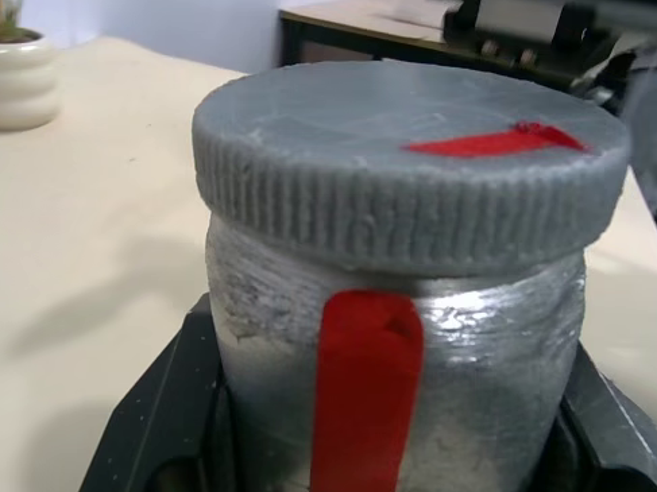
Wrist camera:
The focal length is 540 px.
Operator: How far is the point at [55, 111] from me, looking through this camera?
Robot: Maybe 56.8 centimeters.
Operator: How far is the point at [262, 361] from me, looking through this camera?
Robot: Maybe 5.9 centimeters.
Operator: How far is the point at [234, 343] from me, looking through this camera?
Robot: Maybe 6.2 centimeters.
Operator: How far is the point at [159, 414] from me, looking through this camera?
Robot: Maybe 6.1 centimeters.
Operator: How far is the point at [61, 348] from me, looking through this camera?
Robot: Maybe 29.4 centimeters.
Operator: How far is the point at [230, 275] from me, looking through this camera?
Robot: Maybe 6.0 centimeters.
